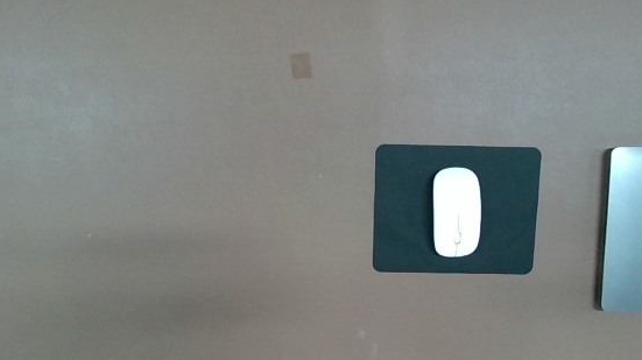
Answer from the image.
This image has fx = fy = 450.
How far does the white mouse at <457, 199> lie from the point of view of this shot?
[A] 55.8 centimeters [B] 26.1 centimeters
[A] 55.8 centimeters
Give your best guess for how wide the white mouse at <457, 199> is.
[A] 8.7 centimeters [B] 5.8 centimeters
[B] 5.8 centimeters
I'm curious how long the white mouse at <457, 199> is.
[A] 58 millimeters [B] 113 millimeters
[B] 113 millimeters
